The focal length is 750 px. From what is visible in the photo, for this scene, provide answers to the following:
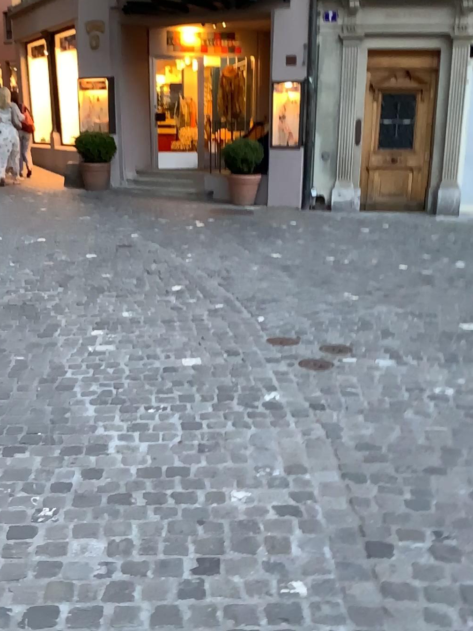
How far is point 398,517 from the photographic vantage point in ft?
8.35

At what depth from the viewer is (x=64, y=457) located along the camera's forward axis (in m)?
2.91

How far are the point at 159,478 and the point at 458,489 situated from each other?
1094 mm

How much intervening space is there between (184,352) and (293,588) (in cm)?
226

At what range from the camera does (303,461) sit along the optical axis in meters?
2.95

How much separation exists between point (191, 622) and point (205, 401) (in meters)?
1.62

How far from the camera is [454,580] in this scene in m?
2.21

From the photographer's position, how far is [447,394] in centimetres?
362

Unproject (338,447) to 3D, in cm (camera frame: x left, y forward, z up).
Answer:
(-42, 308, -54)

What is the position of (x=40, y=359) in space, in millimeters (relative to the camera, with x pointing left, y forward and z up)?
(1080, 4082, -243)

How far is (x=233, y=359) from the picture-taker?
4.16 m

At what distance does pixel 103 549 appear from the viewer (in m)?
2.29

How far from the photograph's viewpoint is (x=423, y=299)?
197 inches

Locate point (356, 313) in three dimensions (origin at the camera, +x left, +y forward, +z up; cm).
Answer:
(-77, 481, 1)

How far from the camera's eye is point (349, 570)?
2230 mm
